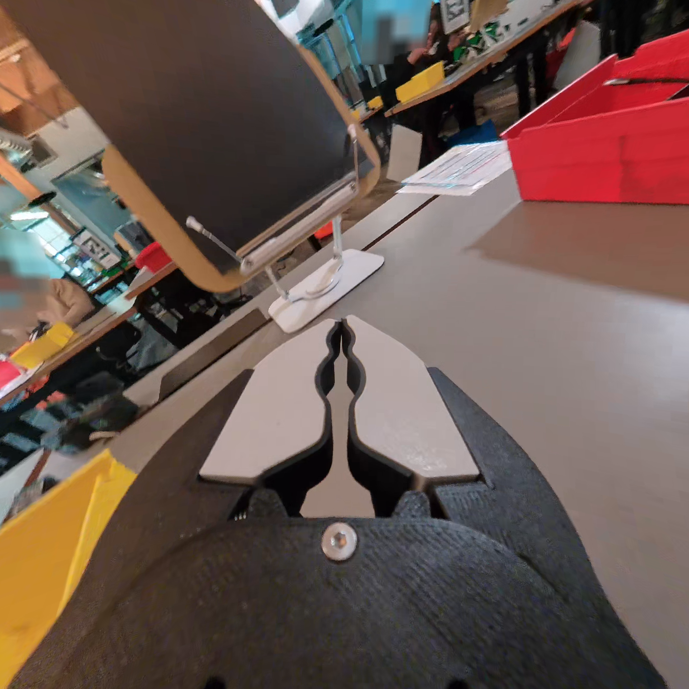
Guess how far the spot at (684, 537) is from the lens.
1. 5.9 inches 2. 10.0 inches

1

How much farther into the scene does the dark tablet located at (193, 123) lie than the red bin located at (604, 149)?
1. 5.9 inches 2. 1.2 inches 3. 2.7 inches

3

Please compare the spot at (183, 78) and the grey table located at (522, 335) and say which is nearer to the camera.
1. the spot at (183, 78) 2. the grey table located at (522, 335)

2

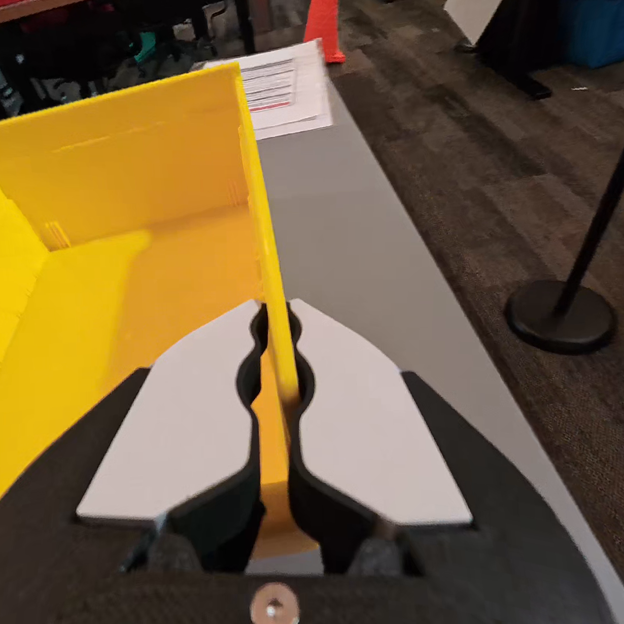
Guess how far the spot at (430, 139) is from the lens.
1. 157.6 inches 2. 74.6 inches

2

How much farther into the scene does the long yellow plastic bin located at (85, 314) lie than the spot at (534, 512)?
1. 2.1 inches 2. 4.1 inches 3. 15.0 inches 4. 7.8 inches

4

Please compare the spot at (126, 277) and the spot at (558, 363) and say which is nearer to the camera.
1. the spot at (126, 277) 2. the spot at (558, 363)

1

